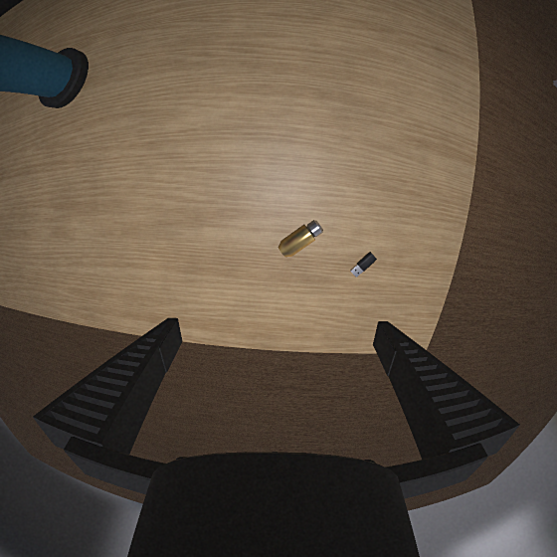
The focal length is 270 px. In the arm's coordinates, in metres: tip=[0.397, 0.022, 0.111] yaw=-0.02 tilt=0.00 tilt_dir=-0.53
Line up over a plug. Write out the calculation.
Plug: at (299, 239)
Going straight down, the gripper lands at: (278, 230)
Error right in the image ~ 0.023 m
Error up in the image ~ -0.004 m
Image right, in the arm's axes = (cos(yaw), sin(yaw)) = (cos(-0.02), sin(-0.02)) = (1.000, -0.020)
Image up, in the arm's axes = (-sin(yaw), cos(yaw)) = (0.020, 1.000)
Move = error right * image right + error up * image up = 0.023 * (1.000, -0.020) + (-0.004) * (0.020, 1.000) = (0.023, -0.004) m
Target = tip + move = (0.397, 0.022) + (0.023, -0.004) = (0.420, 0.018) m
Distance to move = sqrt(0.023**2 + (-0.004)**2) = 0.023 m
Lined up already (within 0.02 m)? 0.023 >= 0.02, so no
